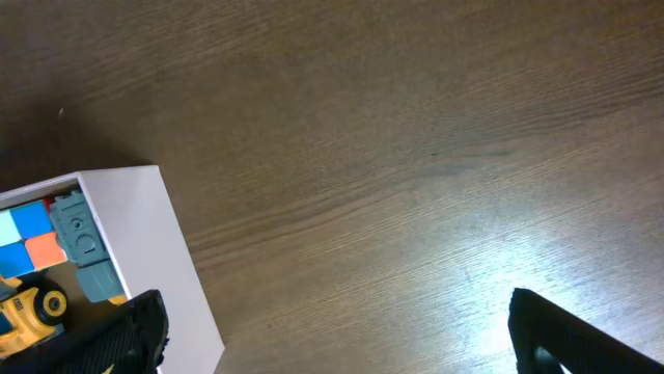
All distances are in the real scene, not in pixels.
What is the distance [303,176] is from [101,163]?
0.594 ft

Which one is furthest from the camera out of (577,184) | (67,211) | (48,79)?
(577,184)

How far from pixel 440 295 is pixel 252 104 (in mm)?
253

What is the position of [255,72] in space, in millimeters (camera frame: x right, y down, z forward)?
(-65, -101, 298)

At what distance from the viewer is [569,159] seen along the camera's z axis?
31.9cm

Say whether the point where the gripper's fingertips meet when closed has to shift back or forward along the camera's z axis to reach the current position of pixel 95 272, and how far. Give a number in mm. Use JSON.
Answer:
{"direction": "forward", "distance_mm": 142}

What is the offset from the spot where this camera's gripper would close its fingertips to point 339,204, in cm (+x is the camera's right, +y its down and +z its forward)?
(1.0, -1.8, 21.8)

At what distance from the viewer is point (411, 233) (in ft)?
1.046

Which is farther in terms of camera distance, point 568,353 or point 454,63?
point 454,63

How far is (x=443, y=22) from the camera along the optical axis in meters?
0.302

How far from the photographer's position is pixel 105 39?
0.948 ft

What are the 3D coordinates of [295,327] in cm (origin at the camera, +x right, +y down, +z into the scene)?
(-3.3, 13.6, 32.3)

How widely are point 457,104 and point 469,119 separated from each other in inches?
0.74

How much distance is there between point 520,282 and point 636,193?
142mm

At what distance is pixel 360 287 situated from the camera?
1.056 feet

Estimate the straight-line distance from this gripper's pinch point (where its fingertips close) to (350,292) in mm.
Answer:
237

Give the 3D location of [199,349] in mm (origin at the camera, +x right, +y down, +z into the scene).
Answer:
(-105, 133, 271)

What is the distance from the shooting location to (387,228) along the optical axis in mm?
317

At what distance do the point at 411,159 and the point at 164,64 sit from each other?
0.236 m

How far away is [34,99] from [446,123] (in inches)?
14.42

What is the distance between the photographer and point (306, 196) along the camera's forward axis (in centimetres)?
31.1

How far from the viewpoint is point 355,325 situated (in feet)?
1.067

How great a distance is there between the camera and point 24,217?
0.248 metres

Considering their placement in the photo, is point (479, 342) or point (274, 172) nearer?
point (274, 172)

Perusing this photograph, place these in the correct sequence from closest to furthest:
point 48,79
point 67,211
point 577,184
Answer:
point 67,211, point 48,79, point 577,184

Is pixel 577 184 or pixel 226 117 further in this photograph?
pixel 577 184

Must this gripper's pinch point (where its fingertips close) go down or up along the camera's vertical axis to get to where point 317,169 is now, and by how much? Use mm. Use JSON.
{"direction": "up", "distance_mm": 49}
